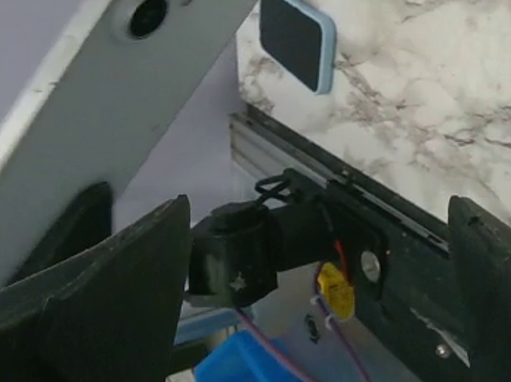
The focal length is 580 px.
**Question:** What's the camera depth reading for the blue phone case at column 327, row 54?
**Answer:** about 52.9 cm

